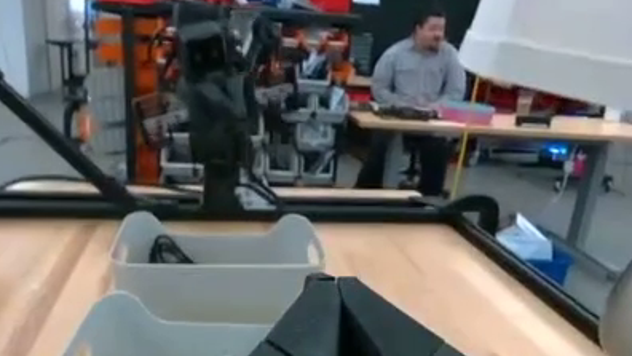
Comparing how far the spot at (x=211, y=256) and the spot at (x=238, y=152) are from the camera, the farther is the spot at (x=238, y=152).
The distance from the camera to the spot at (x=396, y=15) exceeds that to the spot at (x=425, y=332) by 443.2 cm.
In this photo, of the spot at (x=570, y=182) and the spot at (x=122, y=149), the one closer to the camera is the spot at (x=122, y=149).
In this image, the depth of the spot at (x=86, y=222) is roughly 71.6 cm.
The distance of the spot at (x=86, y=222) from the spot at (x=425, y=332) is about 72.7 cm.
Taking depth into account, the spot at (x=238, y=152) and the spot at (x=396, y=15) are 409.8 cm apart.
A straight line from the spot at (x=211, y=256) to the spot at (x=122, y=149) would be 236.5 cm long.
